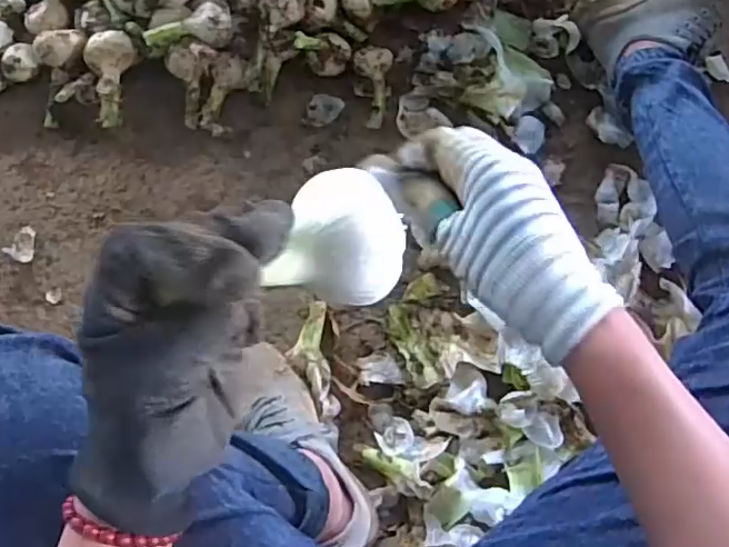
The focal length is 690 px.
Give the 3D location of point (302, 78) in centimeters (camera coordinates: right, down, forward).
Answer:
(-6.4, -23.2, 79.0)

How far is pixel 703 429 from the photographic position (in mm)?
313

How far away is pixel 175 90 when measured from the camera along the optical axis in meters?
0.81

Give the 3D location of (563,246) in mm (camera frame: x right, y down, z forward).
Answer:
(103, -17, 343)

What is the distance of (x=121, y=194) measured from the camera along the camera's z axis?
77.4 centimetres

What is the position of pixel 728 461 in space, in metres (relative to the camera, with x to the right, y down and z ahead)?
(0.191, 0.081, 0.305)

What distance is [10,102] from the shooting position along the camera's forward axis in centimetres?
80.3

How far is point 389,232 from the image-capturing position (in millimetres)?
322

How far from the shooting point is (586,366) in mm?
327

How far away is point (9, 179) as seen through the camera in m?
0.79

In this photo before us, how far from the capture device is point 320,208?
0.32 meters

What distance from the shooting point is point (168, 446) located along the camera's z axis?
28.3 cm
